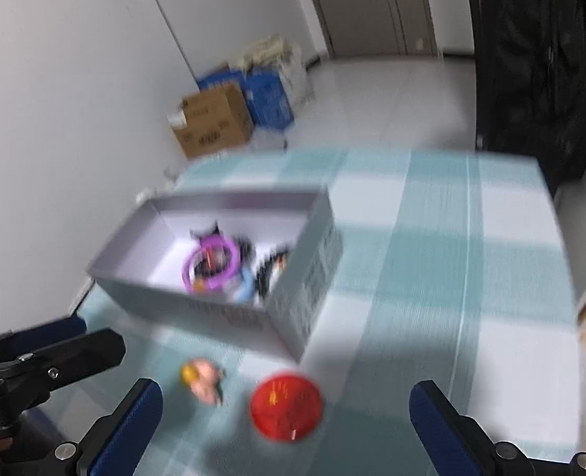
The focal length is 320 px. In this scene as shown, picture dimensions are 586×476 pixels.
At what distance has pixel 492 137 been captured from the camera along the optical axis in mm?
426

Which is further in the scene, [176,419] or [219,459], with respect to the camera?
[176,419]

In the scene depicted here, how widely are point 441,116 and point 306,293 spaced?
138.9 cm

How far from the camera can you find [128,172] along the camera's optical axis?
3.498 ft

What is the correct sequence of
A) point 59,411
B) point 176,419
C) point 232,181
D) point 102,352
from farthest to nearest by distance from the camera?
point 232,181 → point 59,411 → point 176,419 → point 102,352

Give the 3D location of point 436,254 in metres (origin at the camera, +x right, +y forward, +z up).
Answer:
(0.105, 0.218, -0.009)

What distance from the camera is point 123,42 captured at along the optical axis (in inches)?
36.26

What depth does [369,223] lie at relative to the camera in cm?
26.1

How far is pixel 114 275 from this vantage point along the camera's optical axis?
0.252 metres

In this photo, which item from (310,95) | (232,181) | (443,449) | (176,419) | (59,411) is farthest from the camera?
(310,95)

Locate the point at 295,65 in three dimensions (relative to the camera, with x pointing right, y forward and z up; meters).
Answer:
(0.014, 1.447, 0.874)

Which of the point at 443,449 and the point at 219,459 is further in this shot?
the point at 219,459

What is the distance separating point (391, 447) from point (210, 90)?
129.7 centimetres

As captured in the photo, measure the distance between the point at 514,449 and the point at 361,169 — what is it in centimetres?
29.8

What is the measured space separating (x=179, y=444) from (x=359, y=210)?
0.759 ft

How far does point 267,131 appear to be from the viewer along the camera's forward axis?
1271 millimetres

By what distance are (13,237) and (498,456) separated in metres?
1.107

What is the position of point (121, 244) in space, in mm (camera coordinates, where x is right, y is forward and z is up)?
(-153, 259, -1)

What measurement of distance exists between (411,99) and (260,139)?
2.690 feet

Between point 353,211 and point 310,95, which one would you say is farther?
point 310,95

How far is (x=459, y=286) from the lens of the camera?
19.3 cm

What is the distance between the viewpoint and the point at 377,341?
182mm

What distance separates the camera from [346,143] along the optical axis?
1246 millimetres
